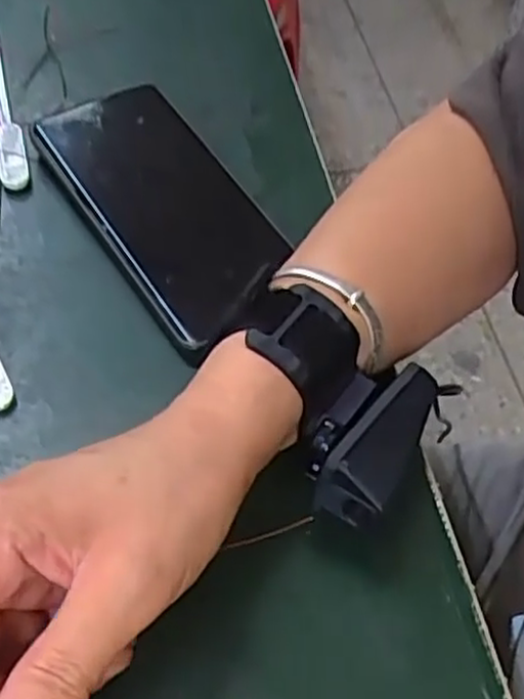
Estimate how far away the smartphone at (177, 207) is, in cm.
37.1
